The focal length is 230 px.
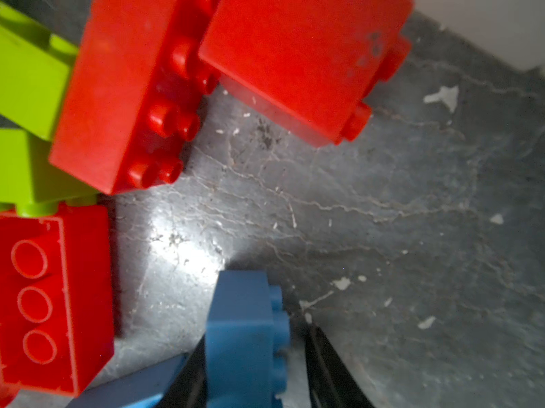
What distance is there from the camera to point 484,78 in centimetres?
7.8

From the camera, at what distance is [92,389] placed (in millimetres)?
108

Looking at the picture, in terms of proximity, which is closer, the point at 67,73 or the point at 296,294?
the point at 67,73

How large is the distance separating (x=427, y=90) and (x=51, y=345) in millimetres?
164

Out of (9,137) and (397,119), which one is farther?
(397,119)

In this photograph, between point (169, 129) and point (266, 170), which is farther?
point (266, 170)

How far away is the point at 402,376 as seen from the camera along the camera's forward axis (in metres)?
0.099

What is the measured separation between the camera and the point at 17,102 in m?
0.058

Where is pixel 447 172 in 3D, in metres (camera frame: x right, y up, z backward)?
(0.063, 0.011, -0.084)

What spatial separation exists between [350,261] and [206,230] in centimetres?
5.9

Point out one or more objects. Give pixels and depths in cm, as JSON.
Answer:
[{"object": "small blue brick", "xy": [242, 336], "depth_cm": 6.7}]

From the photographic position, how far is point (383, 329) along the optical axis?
3.78 inches

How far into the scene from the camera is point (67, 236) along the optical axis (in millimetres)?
72

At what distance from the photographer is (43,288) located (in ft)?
0.254

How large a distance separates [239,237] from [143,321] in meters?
0.059

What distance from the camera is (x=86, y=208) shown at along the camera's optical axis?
8.0cm

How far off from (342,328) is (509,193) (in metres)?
0.078

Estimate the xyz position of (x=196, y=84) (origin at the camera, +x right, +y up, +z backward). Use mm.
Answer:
(-24, 35, -71)
